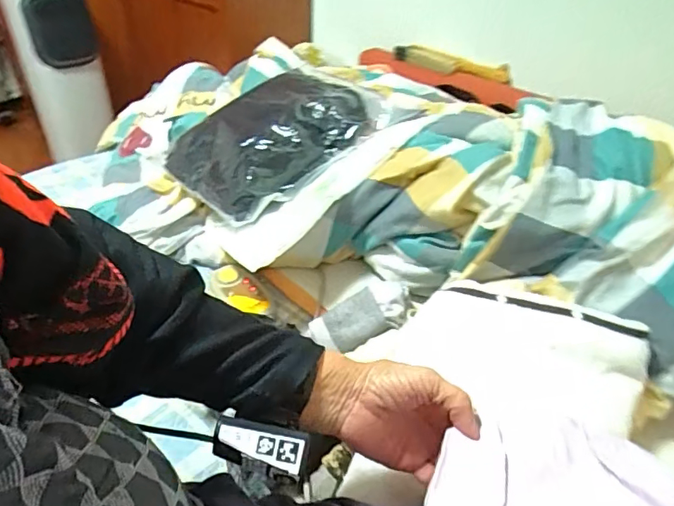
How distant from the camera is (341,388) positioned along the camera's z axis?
389mm

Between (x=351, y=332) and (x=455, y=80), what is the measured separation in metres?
0.94

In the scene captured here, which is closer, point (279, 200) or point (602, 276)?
point (602, 276)

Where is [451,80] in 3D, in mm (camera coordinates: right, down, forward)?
(314, -473, 1353)

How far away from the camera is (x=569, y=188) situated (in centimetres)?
58.7

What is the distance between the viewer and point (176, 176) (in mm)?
855

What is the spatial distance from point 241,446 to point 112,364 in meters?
0.11

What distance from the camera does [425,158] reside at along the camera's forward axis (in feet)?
2.30

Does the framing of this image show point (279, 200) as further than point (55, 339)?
Yes

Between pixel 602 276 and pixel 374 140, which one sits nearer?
pixel 602 276

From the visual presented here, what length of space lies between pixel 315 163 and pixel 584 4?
828 mm

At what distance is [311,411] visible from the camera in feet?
1.25

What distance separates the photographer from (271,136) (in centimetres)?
80.1

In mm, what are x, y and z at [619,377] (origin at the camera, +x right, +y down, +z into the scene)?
(296, 130, 516)

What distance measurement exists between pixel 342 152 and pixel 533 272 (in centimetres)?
36.8

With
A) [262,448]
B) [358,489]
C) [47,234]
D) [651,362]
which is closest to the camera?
[47,234]

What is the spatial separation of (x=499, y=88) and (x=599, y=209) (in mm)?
832

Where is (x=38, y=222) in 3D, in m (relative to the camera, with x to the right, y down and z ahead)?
(-0.117, -0.012, 0.194)

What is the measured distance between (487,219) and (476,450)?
1.030 ft

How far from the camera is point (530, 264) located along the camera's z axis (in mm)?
607

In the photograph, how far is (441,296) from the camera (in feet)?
1.97

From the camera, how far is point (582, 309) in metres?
0.53

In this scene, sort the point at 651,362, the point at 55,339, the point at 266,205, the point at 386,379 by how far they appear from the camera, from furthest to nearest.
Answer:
the point at 266,205, the point at 651,362, the point at 386,379, the point at 55,339
